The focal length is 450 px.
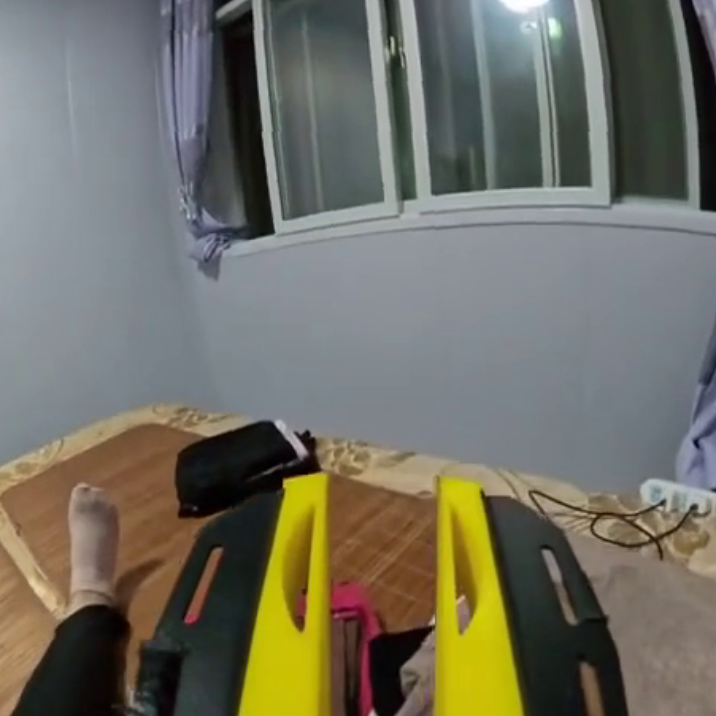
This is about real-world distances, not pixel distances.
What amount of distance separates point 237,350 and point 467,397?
114.1 centimetres

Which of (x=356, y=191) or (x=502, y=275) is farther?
(x=356, y=191)

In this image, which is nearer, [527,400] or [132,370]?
[527,400]

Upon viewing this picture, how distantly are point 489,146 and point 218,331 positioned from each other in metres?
1.448

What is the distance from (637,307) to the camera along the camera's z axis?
1.190m

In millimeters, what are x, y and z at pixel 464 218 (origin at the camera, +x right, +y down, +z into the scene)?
(335, -470, 1446)

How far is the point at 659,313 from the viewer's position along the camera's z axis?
1.153 meters

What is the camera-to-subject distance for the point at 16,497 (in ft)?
3.197

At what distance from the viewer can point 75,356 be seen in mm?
1813

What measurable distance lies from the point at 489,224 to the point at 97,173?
167.1cm

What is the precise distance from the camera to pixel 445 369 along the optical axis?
157.7 centimetres

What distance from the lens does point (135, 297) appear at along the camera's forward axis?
2.028m

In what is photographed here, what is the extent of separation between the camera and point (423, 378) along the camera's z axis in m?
1.629

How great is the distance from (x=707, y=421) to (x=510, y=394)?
2.110ft

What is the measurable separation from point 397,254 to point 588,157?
72.4cm

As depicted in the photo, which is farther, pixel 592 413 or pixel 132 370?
pixel 132 370

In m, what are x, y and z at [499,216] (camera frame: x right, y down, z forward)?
(0.433, -0.467, 1.384)

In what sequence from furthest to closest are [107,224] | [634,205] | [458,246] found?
[107,224], [458,246], [634,205]

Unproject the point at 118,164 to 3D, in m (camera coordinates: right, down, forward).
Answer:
(-1.083, -0.954, 1.882)

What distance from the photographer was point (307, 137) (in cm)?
186.1

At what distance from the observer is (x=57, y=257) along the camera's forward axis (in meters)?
1.719

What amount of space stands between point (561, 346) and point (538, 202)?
0.465 metres

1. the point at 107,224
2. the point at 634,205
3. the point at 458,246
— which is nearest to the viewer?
the point at 634,205
